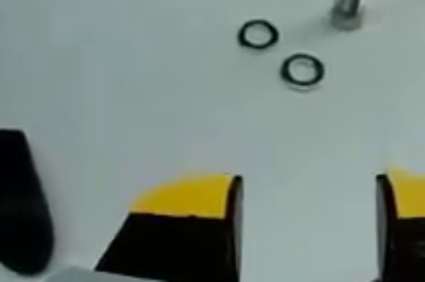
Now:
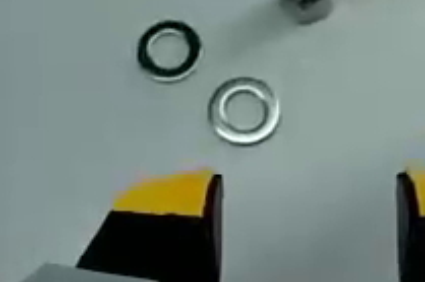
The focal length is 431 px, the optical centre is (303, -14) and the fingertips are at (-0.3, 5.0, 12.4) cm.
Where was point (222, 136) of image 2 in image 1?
[288, 85]
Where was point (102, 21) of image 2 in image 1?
[205, 16]
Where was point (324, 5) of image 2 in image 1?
[359, 18]
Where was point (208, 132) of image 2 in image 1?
[280, 82]
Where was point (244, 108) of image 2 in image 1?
[303, 70]
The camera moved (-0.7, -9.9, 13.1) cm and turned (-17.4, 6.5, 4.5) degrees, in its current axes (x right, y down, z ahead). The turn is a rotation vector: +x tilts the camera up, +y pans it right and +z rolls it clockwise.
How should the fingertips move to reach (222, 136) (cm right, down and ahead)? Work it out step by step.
Same point in image 1: (288, 85)
Lens distortion: significant, but it mostly cancels in the depth
With the camera's turn undone = (288, 85) rotated by (17.4, -6.5, -4.5) degrees = (242, -45)
Shift in y = -45 − 136 = -181 px
Pixels from centre = -45 − (-14) = -31 px
Depth = (focal length × move down − pixels from centre × move ahead) ÷ shift = (431 × (-9.9) − (-31) × 13.1) ÷ (-181) = (-4266.9 − (-406.1)) ÷ (-181) = -3860.8 ÷ (-181) = 21.3 cm
Right of the camera ≈ -4.2 cm
Down from the camera ≈ 7.9 cm
Offset = (right, down, depth) − fingertips = (-4.2, 7.9, 21.3) − (-0.3, 5.0, 12.4) = (-3.9, 2.9, 8.9) cm
Would closing now pinch that exact spot? no
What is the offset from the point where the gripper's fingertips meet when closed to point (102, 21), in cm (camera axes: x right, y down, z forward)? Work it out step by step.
Same point in image 1: (205, 16)
Lens distortion: significant, but it mostly cancels in the depth
With the camera's turn undone = (205, 16) rotated by (17.4, -6.5, -4.5) degrees = (146, -108)
Shift in y = -108 − 21 = -129 px
Pixels from centre = -108 − (-14) = -94 px
Depth = (focal length × move down − pixels from centre × move ahead) ÷ shift = (431 × (-9.9) − (-94) × 13.1) ÷ (-129) = (-4266.9 − (-1231.4)) ÷ (-129) = -3035.5 ÷ (-129) = 23.5 cm
Right of the camera ≈ -11.8 cm
Down from the camera ≈ 2.1 cm
Offset = (right, down, depth) − fingertips = (-11.8, 2.1, 23.5) − (-0.3, 5.0, 12.4) = (-11.5, -2.9, 11.1) cm
Would closing now pinch that exact spot? no
